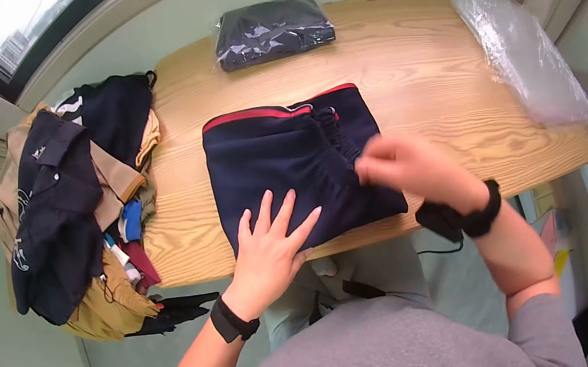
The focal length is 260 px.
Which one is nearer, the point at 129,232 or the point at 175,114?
the point at 129,232

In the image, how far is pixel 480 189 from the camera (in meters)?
0.20

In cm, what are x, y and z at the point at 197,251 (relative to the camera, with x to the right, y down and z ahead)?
(-15.9, 10.8, 38.5)

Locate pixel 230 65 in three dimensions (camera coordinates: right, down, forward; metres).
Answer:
(-0.131, -0.240, 0.467)

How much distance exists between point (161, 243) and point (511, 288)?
0.54m

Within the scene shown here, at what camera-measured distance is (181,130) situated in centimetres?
47.3

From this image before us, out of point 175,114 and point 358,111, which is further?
point 175,114

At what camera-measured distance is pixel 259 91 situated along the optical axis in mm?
467

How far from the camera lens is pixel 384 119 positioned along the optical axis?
16.00 inches

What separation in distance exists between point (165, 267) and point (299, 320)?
0.981 ft

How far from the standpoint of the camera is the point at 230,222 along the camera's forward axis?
14.39 inches

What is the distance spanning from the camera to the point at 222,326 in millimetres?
262

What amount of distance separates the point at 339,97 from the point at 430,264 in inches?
35.68

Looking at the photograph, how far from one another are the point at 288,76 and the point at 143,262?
44.1 centimetres

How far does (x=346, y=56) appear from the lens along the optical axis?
46.3 centimetres

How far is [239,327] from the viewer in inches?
10.45

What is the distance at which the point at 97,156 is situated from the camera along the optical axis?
1.291ft

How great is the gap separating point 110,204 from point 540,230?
1548 millimetres

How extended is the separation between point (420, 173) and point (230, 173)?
25.8cm

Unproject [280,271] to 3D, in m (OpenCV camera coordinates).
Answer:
(-0.017, 0.108, 0.300)
